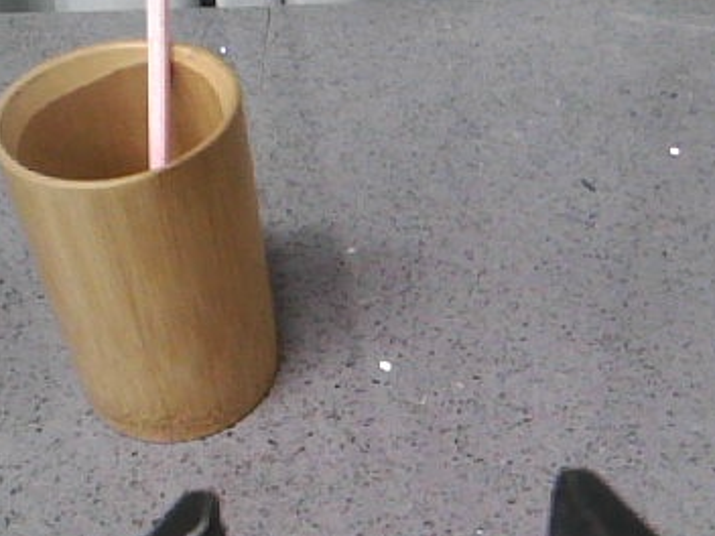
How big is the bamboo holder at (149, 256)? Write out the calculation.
Actual size ~ 14.5 cm
Edges: (104, 45), (165, 439)
Apparent size = sqrt((165 - 104)**2 + (439 - 45)**2) = 399 px
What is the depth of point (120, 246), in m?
0.308
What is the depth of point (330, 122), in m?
0.537
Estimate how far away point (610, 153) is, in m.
0.511
